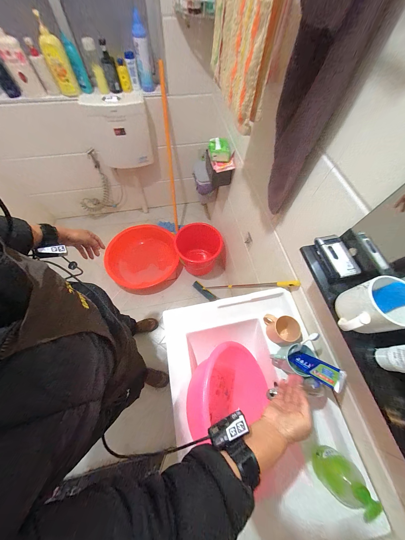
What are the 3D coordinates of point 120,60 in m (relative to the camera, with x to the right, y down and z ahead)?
(-0.425, -1.087, 0.943)

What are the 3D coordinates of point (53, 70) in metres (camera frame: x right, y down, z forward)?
(-0.753, -1.007, 0.916)

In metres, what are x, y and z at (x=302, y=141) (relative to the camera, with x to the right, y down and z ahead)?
(0.249, -0.320, 0.452)

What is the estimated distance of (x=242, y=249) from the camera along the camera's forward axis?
5.576 ft

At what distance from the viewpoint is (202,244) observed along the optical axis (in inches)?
62.39

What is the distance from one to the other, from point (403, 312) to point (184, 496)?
0.432m

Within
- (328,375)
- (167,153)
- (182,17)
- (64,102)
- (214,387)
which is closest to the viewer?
(328,375)

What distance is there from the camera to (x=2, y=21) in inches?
31.13

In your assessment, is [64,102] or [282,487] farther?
[64,102]

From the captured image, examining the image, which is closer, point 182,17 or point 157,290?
point 182,17

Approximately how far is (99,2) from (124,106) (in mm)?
339

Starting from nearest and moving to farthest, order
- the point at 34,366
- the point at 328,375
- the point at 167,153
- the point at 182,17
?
the point at 34,366 → the point at 328,375 → the point at 182,17 → the point at 167,153

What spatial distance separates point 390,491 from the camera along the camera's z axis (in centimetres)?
41.0

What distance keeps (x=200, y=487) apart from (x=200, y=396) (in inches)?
10.58

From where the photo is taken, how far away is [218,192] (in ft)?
4.448

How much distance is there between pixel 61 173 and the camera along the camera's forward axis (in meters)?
1.379

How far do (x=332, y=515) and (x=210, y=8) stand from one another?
62.98 inches

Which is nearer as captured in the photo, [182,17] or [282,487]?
[282,487]

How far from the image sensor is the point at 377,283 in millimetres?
320

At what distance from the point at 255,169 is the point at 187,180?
80.6 cm

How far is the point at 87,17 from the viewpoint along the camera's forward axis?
32.83 inches

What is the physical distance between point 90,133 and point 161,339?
1456 mm

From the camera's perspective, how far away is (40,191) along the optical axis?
1410 millimetres
